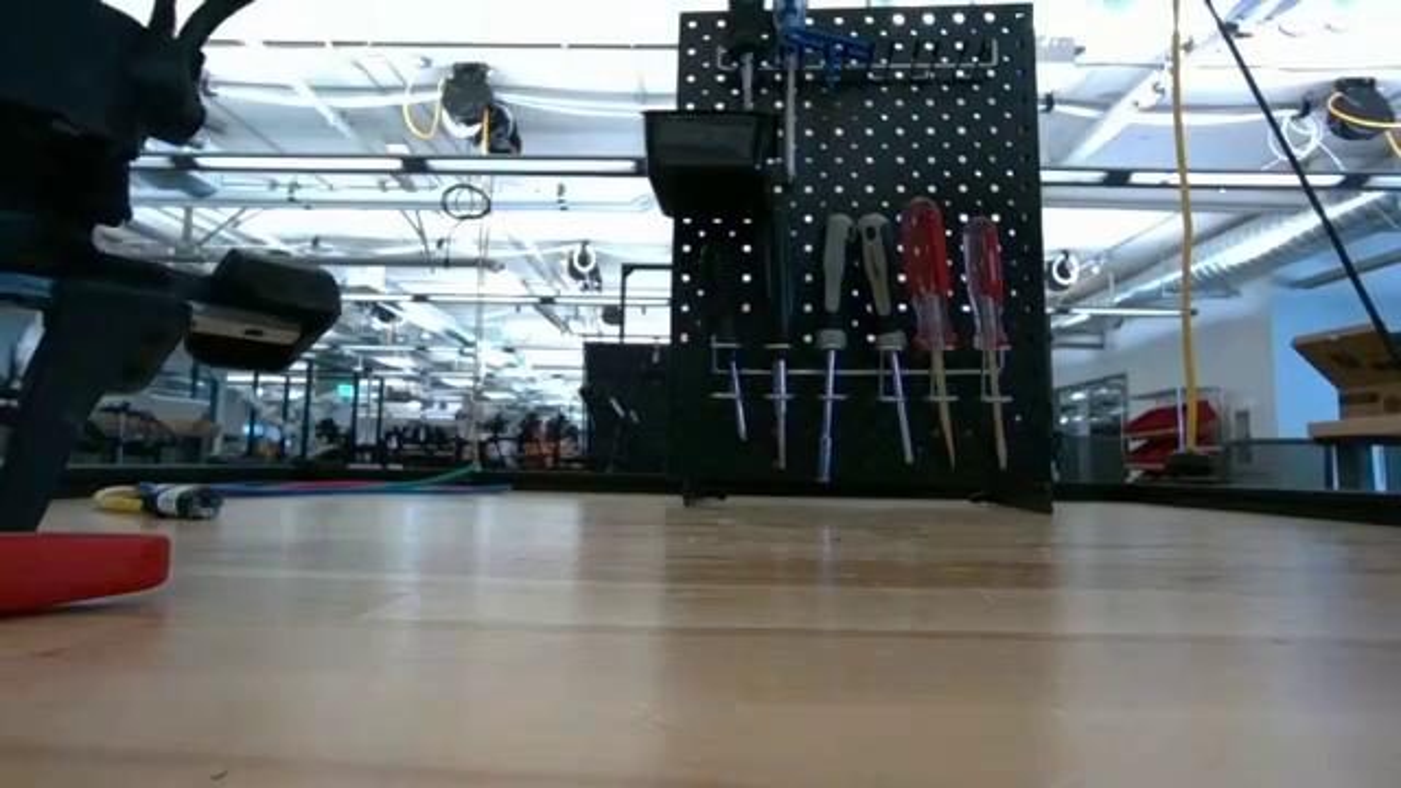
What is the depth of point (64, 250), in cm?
20.1
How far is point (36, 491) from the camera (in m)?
0.18
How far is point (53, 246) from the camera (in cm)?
20.0
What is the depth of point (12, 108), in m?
0.16
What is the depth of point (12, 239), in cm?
19.3
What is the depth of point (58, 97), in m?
0.16
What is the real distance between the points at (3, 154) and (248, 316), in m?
0.07
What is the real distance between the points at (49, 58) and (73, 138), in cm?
2.1
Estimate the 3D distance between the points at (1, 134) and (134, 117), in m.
0.03
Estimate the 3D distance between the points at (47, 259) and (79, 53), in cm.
6.9
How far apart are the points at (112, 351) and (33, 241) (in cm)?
3.6
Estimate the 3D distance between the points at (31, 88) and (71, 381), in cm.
7.7
